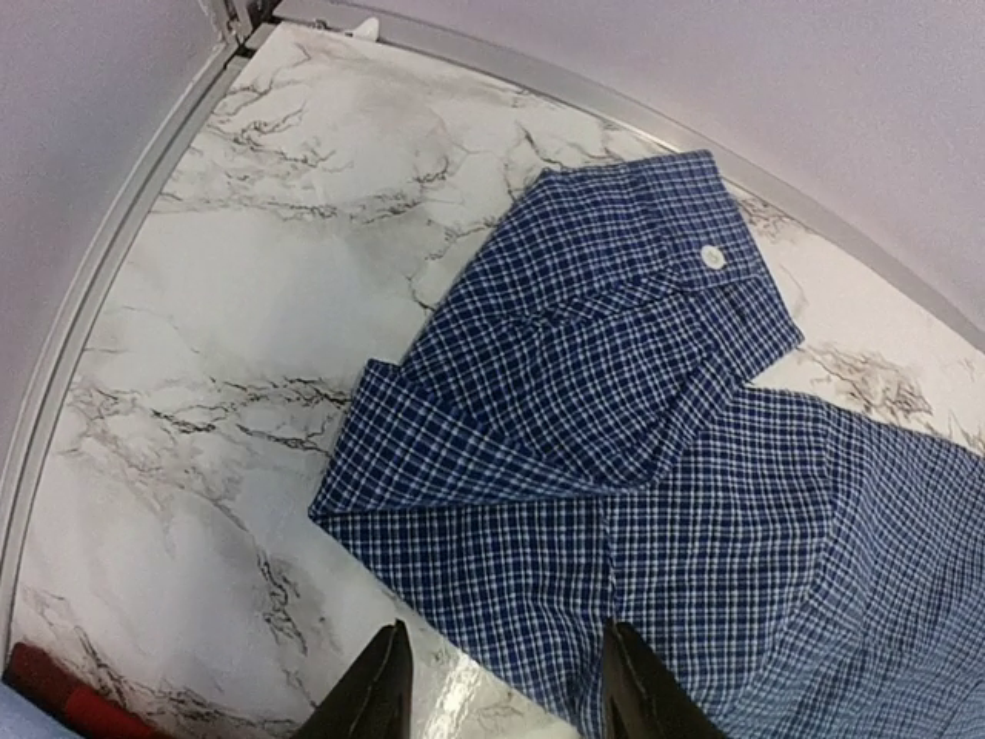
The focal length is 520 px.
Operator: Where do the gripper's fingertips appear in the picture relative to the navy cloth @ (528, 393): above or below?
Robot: Below.
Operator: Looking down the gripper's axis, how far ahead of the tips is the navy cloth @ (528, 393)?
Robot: 113 mm.
